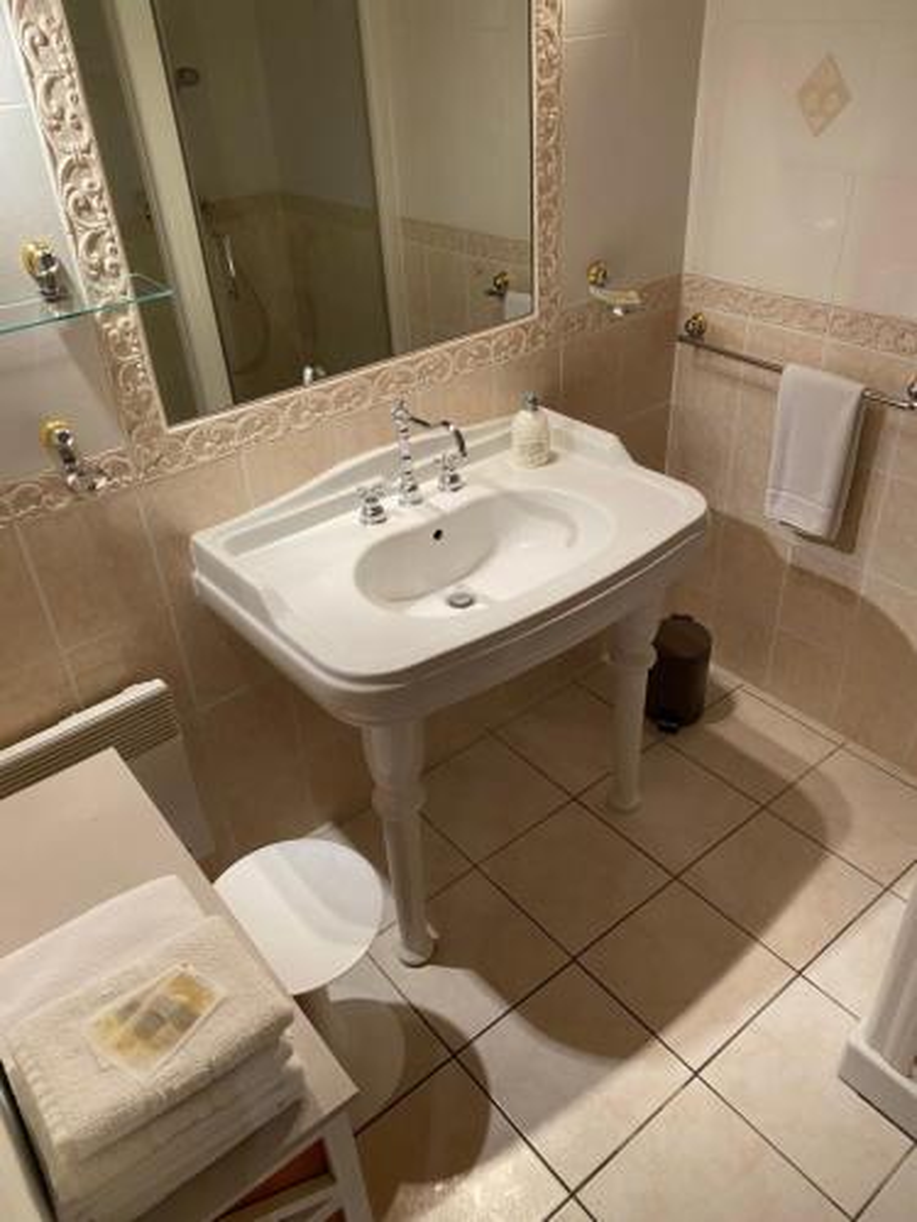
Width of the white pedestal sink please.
0.86 m
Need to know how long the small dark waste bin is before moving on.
0.26 m
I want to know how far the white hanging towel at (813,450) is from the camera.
2.59 m
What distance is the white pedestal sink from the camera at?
2.31 m
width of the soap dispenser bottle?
0.07 m
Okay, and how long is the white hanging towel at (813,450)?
0.33 m
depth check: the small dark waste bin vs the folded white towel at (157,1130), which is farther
The small dark waste bin
